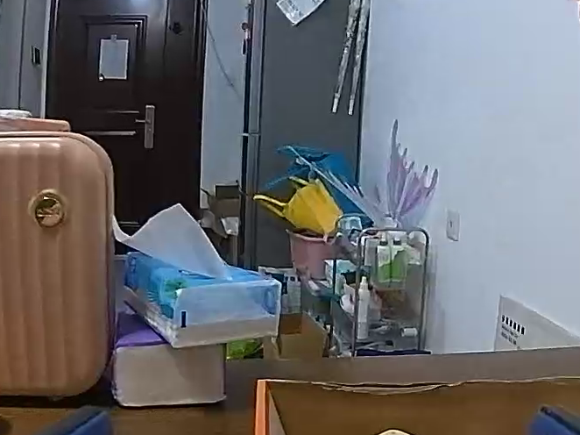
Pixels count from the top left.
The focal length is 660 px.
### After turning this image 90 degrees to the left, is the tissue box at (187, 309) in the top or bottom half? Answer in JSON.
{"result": "bottom"}

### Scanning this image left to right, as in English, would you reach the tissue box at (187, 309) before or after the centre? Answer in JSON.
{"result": "before"}

